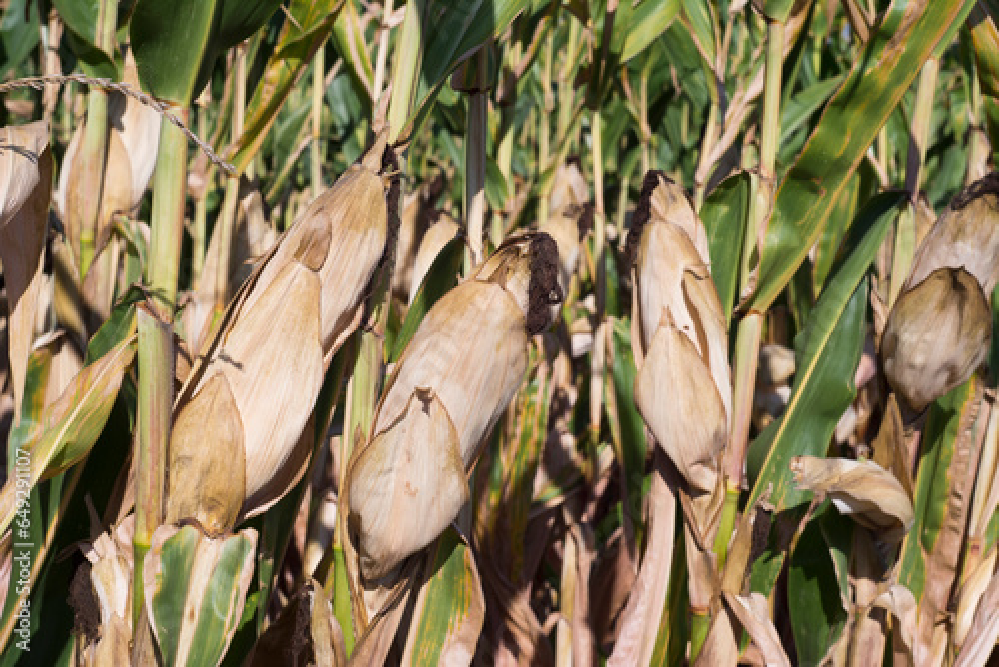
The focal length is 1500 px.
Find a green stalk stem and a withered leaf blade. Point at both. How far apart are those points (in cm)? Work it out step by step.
Green stalk stem: pixel (754, 322), depth ≈ 93.5 cm
Withered leaf blade: pixel (682, 408), depth ≈ 89.0 cm
Difference across the image ≈ 7.2 cm
Depth difference = 93.5 − 89.0 = 4.5 cm
Total distance = √(difference across the image² + depth difference²) = √(7.2² + 4.5²) = 8.5 cm
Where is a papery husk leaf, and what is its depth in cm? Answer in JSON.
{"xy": [272, 374], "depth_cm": 75.1}
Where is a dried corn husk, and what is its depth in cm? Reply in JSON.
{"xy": [276, 352], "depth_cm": 75.2}
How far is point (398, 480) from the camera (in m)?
0.767
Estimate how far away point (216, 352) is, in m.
0.758
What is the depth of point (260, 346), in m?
0.751
